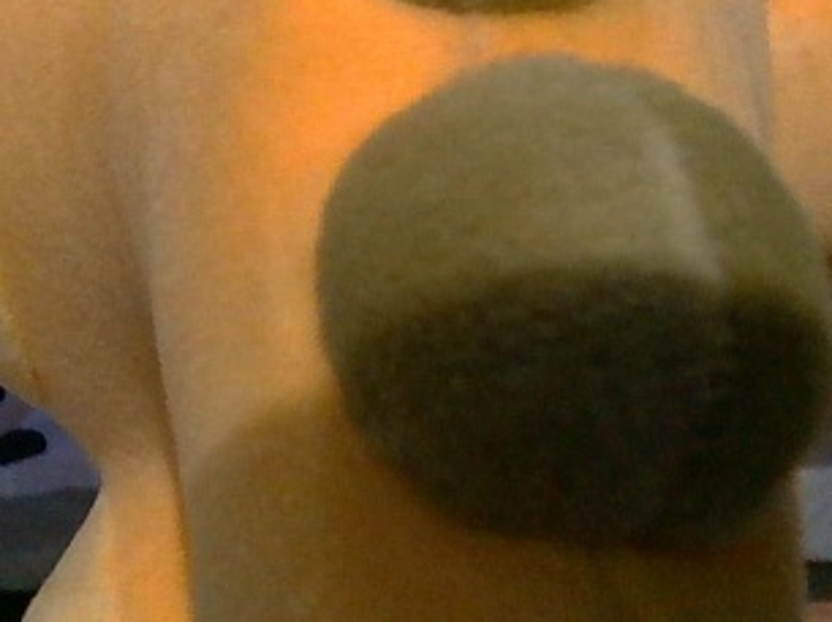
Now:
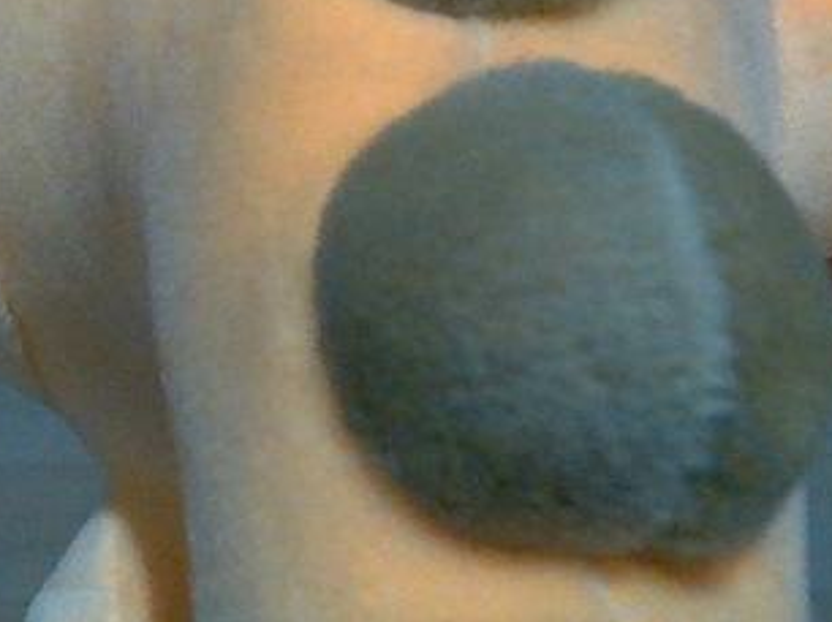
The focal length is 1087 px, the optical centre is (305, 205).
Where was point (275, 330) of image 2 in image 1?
moved
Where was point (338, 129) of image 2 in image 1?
moved
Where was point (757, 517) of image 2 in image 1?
on the gripper
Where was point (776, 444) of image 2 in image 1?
on the gripper
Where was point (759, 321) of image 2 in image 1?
on the gripper
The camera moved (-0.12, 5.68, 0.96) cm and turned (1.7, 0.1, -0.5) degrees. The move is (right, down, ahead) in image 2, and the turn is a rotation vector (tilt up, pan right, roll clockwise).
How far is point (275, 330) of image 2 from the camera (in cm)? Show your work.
Match in image 1: it moved, so can't triangulate
Depth by eye ≈ 6.2 cm
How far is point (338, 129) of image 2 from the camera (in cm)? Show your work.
Match in image 1: it moved, so can't triangulate
Depth by eye ≈ 6.2 cm
